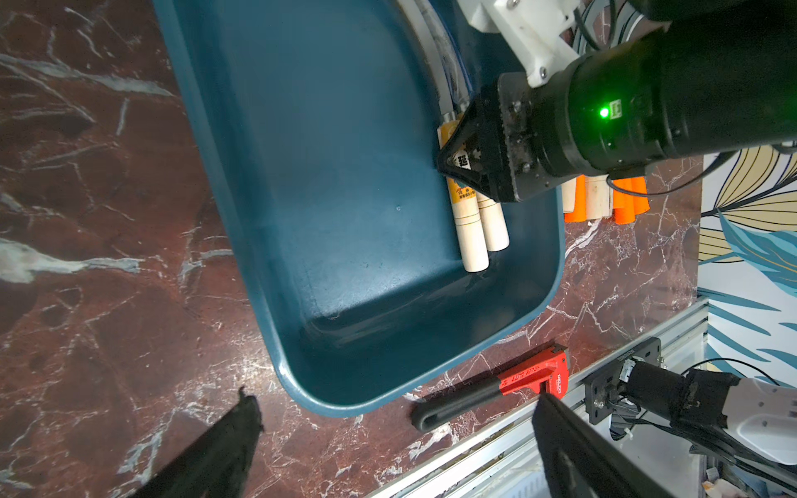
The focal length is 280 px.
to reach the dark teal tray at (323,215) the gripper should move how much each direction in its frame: Left by 57 millimeters, up by 11 millimeters, forward by 144 millimeters.
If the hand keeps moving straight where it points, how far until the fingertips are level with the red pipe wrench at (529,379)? 167 millimeters.
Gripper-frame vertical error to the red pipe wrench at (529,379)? Down by 191 millimeters.
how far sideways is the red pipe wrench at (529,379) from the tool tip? Right by 159 millimeters.
